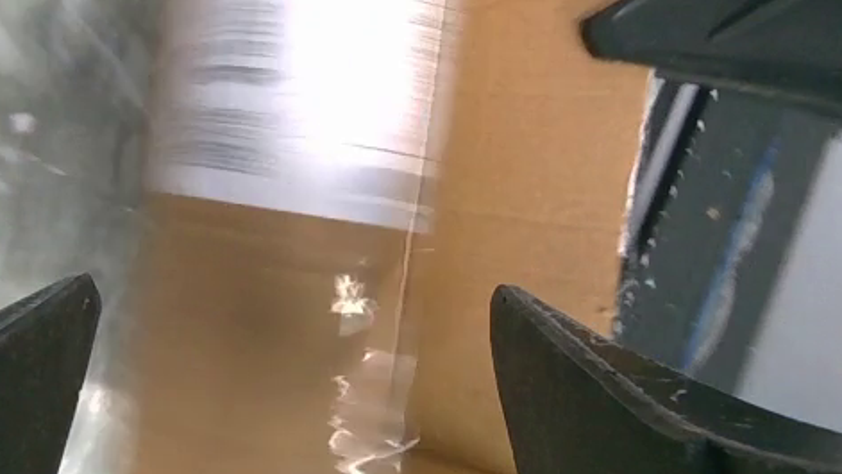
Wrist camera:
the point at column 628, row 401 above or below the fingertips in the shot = below
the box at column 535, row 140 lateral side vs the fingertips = right
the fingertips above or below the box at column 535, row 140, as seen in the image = below
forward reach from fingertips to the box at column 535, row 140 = 2.9 in
